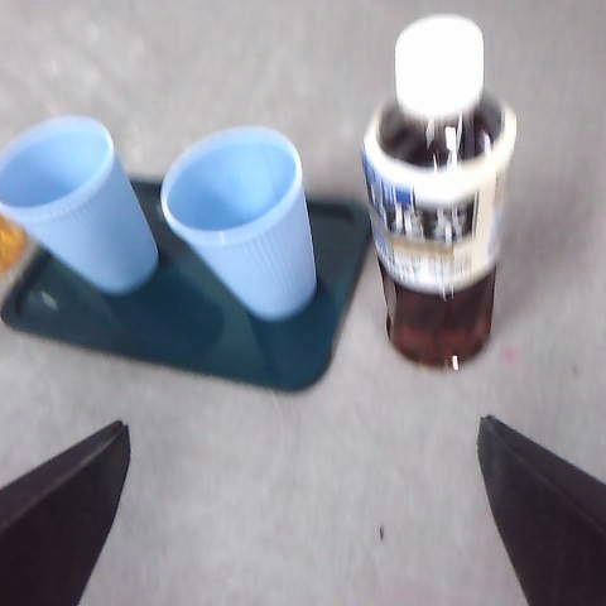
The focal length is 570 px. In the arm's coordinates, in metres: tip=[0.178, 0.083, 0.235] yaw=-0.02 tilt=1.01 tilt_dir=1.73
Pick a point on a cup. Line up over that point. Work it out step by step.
Cup: pixel (58, 182)
Where the gripper would land: (412, 595)
Error right in the image ≈ -0.213 m
Error up in the image ≈ 0.253 m
Image right, in the arm's axes = (cos(yaw), sin(yaw)) = (cos(-0.02), sin(-0.02)) = (1.000, -0.020)
Image up, in the arm's axes = (-sin(yaw), cos(yaw)) = (0.020, 1.000)
Move = error right × image right + error up × image up = -0.213 × (1.000, -0.020) + 0.253 × (0.020, 1.000) = (-0.208, 0.257) m
Goal = tip + move = (0.178, 0.083) + (-0.208, 0.257) = (-0.030, 0.340) m
Length of the move = √((-0.208)² + 0.257²) = 0.331 m
Lined up before the move (within 0.02 m)? 0.331 ≥ 0.02, so no
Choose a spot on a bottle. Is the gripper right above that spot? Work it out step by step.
Bottle: pixel (437, 144)
Where the gripper would land: (412, 595)
Error right in the image ≈ 0.041 m
Error up in the image ≈ 0.125 m
Image right, in the arm's axes = (cos(yaw), sin(yaw)) = (cos(-0.02), sin(-0.02)) = (1.000, -0.020)
Image up, in the arm's axes = (-sin(yaw), cos(yaw)) = (0.020, 1.000)
Move = error right × image right + error up × image up = 0.041 × (1.000, -0.020) + 0.125 × (0.020, 1.000) = (0.044, 0.124) m
Goal = tip + move = (0.178, 0.083) + (0.044, 0.124) = (0.222, 0.207) m
Length of the move = √(0.044² + 0.124²) = 0.132 m
Lined up (within 0.02 m)? 0.132 ≥ 0.02, so no
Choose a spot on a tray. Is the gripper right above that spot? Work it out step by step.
Tray: pixel (182, 321)
Where the gripper would land: (412, 595)
Error right in the image ≈ -0.145 m
Error up in the image ≈ 0.176 m
Image right, in the arm's axes = (cos(yaw), sin(yaw)) = (cos(-0.02), sin(-0.02)) = (1.000, -0.020)
Image up, in the arm's axes = (-sin(yaw), cos(yaw)) = (0.020, 1.000)
Move = error right × image right + error up × image up = -0.145 × (1.000, -0.020) + 0.176 × (0.020, 1.000) = (-0.141, 0.179) m
Goal = tip + move = (0.178, 0.083) + (-0.141, 0.179) = (0.037, 0.262) m
Length of the move = √((-0.141)² + 0.179²) = 0.228 m
Lined up (within 0.02 m)? 0.228 ≥ 0.02, so no
